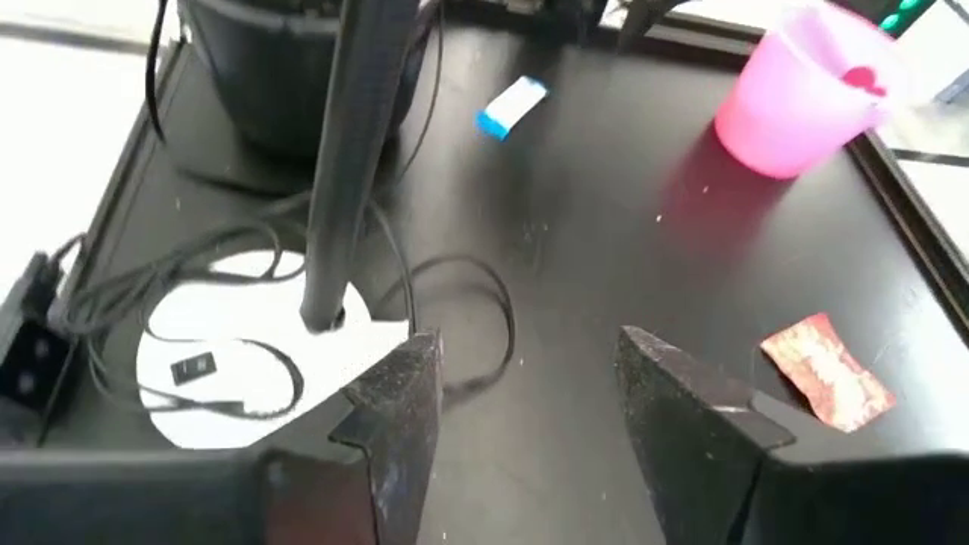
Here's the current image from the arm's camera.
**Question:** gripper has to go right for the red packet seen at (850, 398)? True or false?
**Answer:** true

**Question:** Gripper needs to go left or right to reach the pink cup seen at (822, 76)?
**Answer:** right

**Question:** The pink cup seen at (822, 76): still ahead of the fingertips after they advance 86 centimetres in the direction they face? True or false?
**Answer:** false

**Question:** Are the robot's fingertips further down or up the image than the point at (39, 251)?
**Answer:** down

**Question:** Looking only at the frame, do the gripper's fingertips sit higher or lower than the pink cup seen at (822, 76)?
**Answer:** lower

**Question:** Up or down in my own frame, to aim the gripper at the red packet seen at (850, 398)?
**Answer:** down

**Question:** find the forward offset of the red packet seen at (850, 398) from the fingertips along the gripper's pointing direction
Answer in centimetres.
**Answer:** 23

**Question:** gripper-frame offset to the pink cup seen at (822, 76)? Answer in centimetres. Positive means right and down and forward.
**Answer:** 28, -6, 35

